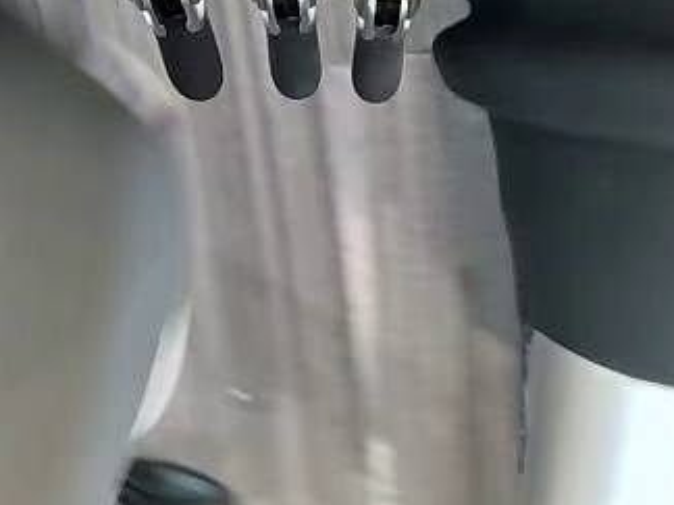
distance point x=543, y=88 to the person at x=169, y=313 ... not in frame
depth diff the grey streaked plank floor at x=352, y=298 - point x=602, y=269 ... 542 mm
